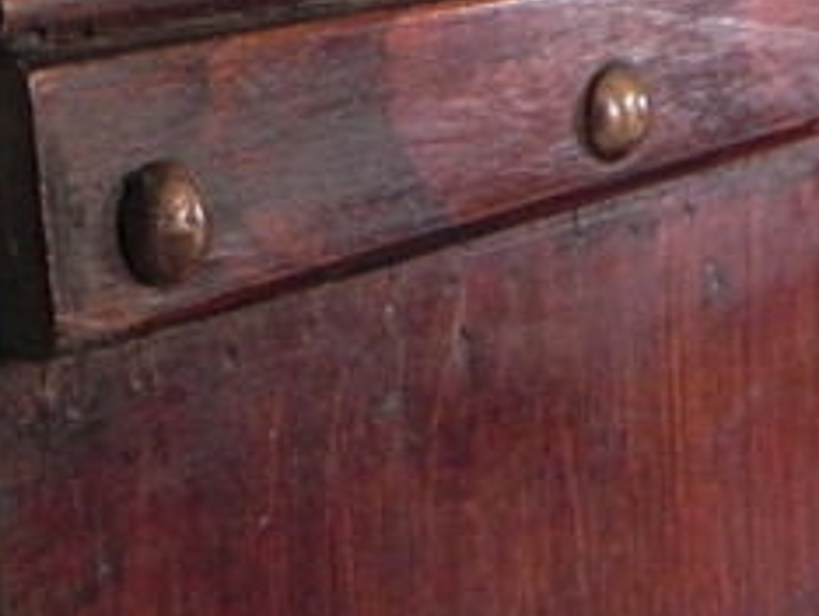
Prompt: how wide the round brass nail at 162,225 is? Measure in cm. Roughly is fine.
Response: 1 centimeter

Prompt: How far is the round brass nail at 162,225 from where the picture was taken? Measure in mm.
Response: 268 millimeters

